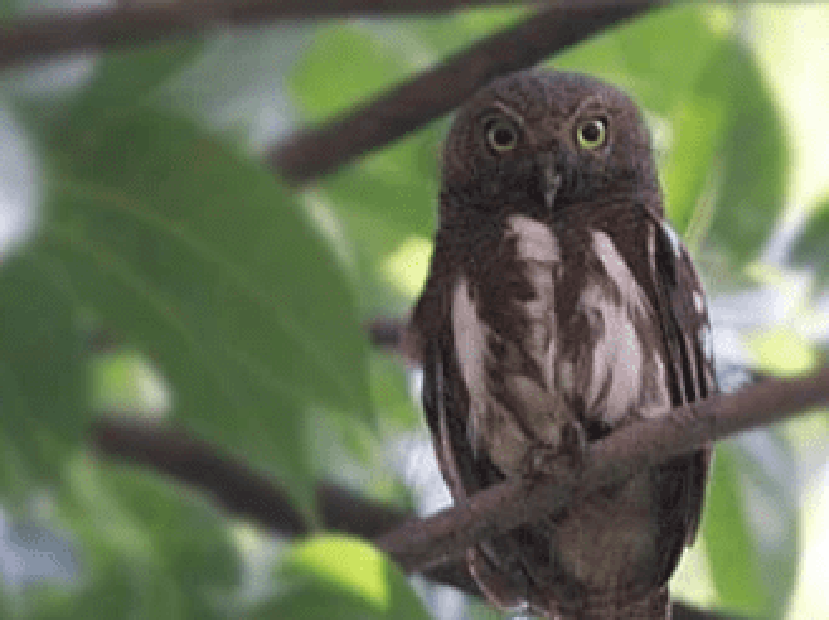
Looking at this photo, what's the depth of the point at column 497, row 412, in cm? 96.9 cm
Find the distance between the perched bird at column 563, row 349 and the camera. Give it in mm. 999 mm
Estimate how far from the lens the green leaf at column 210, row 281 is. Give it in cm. 113.5 cm
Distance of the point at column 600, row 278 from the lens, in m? 0.988 m
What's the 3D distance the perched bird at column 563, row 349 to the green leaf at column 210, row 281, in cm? 17.5 cm
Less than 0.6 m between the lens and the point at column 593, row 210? No
